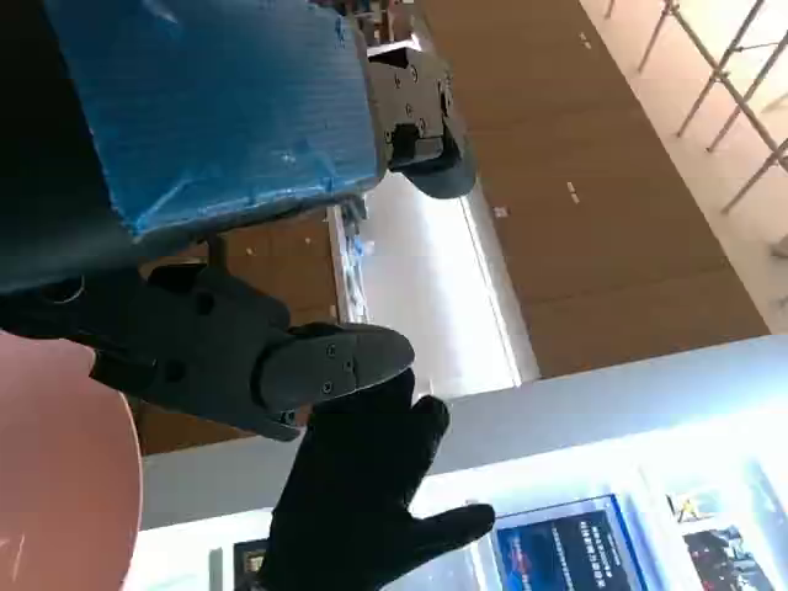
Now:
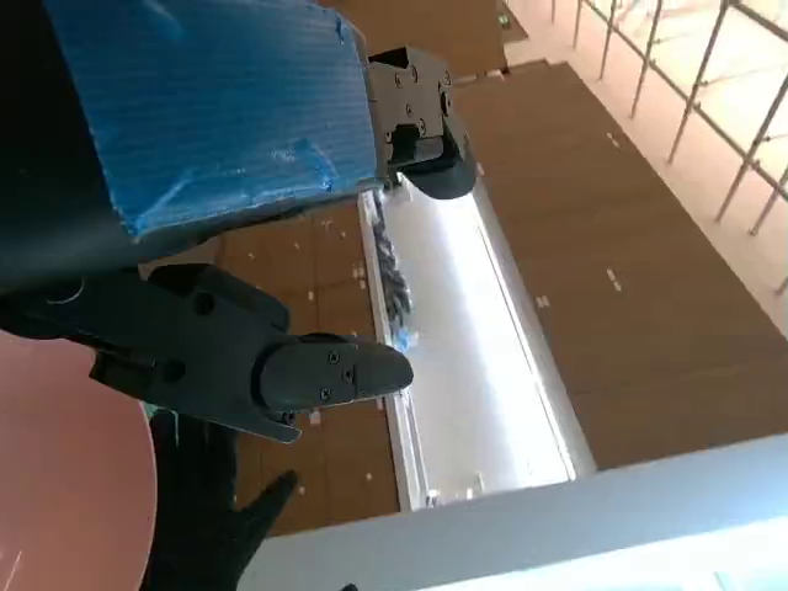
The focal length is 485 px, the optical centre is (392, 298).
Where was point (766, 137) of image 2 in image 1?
[739, 47]
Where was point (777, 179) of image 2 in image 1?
[743, 93]
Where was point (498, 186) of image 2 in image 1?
[465, 91]
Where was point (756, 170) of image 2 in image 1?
[724, 83]
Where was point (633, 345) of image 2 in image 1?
[586, 258]
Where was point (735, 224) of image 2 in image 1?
[695, 140]
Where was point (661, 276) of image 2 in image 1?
[619, 190]
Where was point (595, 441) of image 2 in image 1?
[542, 350]
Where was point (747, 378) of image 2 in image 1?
[688, 293]
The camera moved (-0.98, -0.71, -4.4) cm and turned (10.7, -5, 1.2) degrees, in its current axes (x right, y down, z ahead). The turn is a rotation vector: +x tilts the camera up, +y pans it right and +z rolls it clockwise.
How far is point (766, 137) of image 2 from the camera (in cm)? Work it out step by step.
In image 1: (739, 47)
Lens distortion: small
Without the rotation = (739, 47) rotated by (-10.7, 5, -1.2) degrees = (772, 133)
Shift in x = 772 − 766 = 6 px, too small to triangulate
Depth ≈ 239.2 cm
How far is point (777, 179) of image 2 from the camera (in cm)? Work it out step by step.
In image 1: (743, 93)
Lens distortion: small
Without the rotation = (743, 93) rotated by (-10.7, 5, -1.2) degrees = (783, 175)
Shift in x = 783 − 777 = 6 px, too small to triangulate
Depth ≈ 236.2 cm
